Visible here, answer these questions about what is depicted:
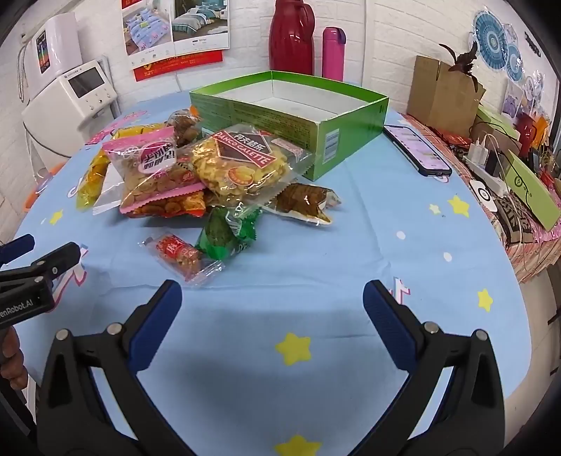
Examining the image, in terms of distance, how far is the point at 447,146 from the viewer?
1.505 ft

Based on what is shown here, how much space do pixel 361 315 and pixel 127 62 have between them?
38.62 inches

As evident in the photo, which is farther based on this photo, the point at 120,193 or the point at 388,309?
the point at 120,193

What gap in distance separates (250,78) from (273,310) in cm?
44.6

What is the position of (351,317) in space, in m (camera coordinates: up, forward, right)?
(-0.068, 0.133, 0.057)

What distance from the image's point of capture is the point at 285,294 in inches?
5.88

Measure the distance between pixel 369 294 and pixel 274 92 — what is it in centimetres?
49.5

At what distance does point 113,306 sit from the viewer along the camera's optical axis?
0.459 ft

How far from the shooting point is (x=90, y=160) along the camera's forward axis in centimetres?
34.3

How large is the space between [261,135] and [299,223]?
0.096 metres

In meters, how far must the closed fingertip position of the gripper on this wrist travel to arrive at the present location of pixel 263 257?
0.043

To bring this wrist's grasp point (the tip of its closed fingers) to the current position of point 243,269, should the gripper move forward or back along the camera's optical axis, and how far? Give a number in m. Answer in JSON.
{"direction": "forward", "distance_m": 0.035}

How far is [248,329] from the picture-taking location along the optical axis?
13.3cm

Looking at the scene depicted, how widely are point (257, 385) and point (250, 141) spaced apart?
0.204 m

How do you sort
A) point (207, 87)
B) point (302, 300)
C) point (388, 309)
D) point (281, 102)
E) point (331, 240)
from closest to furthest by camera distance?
1. point (388, 309)
2. point (302, 300)
3. point (331, 240)
4. point (207, 87)
5. point (281, 102)

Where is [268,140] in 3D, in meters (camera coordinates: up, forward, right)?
(0.078, 0.199, -0.003)

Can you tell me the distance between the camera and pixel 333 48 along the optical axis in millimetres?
428

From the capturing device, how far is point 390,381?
0.097m

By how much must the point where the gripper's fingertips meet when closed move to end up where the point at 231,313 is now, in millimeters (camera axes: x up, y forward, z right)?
(-29, 12, -29)

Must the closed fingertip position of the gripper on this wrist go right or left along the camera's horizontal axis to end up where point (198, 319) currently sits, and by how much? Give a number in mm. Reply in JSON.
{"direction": "left", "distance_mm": 53}

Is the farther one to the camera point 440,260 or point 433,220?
point 433,220

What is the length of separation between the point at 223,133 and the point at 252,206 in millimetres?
101

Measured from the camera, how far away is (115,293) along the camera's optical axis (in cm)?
14.8

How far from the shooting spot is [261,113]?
0.232 meters

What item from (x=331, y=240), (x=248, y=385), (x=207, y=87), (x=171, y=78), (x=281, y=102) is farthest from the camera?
(x=171, y=78)

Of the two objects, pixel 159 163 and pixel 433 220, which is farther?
pixel 433 220

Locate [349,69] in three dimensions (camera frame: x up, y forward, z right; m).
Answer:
(0.521, 0.575, 0.273)
